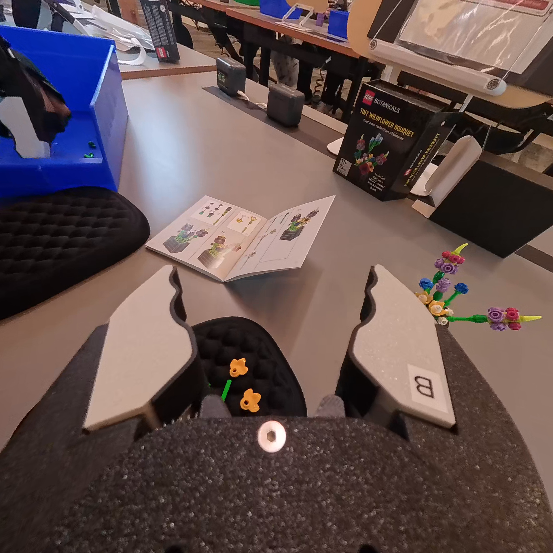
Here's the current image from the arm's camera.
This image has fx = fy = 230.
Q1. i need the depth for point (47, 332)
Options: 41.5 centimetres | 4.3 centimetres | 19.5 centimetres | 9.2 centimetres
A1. 19.5 centimetres

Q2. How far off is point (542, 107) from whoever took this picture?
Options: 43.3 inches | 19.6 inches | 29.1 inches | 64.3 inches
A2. 43.3 inches

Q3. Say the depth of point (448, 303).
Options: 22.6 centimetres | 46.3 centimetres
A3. 22.6 centimetres

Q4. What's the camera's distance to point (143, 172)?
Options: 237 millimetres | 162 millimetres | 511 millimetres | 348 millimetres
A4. 348 millimetres

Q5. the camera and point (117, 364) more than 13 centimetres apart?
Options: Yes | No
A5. No

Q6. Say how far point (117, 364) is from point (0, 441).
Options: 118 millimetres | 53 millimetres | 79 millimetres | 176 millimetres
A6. 176 millimetres

